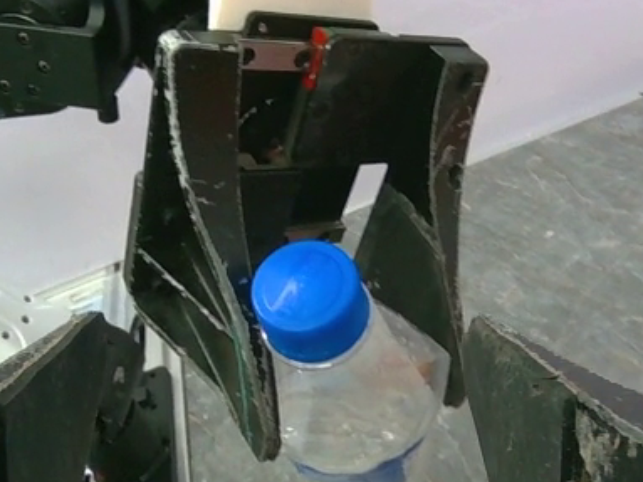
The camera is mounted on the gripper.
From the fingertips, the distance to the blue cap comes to 2 cm.
